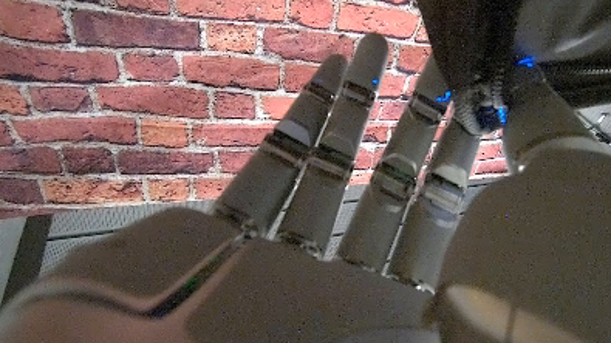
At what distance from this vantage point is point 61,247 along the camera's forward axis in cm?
157.9

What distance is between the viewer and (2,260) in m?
1.443

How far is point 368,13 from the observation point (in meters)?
0.700

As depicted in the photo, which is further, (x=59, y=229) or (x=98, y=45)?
(x=59, y=229)

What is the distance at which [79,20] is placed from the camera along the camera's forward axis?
2.153ft

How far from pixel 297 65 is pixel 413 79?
28.3cm

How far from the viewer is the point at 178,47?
2.300 feet

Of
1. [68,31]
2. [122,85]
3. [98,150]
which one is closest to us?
[68,31]

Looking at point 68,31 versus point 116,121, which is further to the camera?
point 116,121

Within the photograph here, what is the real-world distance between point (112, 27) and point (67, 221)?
4.079 feet

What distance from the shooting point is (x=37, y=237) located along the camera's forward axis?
5.217ft

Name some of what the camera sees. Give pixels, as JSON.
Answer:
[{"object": "black fabric", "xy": [477, 76]}]

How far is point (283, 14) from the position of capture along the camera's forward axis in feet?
2.240

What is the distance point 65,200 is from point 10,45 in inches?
12.59

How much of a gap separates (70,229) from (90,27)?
121.1 centimetres

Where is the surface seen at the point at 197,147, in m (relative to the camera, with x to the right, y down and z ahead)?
(-0.227, -0.048, 0.835)

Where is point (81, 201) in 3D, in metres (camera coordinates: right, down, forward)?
(-0.473, 0.063, 0.882)

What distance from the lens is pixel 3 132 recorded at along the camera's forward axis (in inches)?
30.55
